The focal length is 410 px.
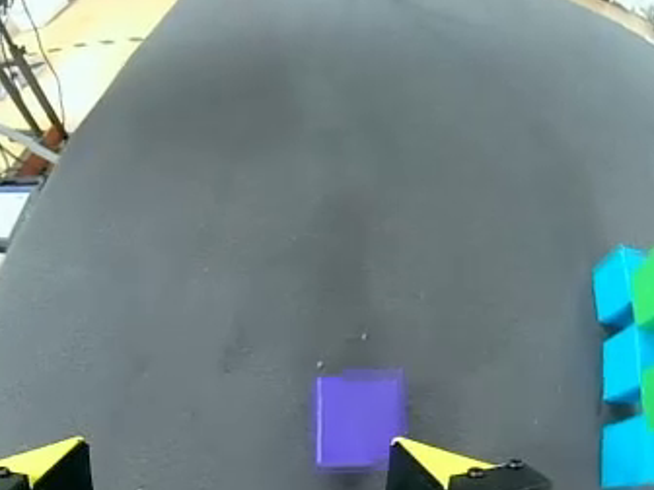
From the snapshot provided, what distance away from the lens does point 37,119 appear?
1.35 metres

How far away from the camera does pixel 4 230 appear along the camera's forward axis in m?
0.66

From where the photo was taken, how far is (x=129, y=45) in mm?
1691

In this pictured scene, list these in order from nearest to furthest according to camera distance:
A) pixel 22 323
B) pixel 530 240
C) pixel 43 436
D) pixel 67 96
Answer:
pixel 43 436 < pixel 22 323 < pixel 530 240 < pixel 67 96

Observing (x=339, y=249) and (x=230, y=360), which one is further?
(x=339, y=249)

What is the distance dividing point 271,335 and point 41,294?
0.12 metres

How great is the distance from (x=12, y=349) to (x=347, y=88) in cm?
25.5

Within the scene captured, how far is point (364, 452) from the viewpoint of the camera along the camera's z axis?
120 millimetres

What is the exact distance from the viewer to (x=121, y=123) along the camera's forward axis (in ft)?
0.80

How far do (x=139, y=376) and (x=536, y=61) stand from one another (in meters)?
0.40

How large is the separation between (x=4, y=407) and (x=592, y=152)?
40.1 centimetres

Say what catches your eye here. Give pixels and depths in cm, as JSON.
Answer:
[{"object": "purple cube", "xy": [359, 417], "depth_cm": 12.6}]

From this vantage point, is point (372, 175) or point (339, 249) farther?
point (372, 175)

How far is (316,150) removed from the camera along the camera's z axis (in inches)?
9.07

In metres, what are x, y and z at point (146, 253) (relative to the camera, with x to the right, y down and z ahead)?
(-0.088, 0.003, 0.189)

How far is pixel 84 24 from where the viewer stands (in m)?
1.89

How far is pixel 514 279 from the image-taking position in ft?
0.64

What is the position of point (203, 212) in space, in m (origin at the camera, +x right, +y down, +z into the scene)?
(-0.062, -0.017, 0.204)
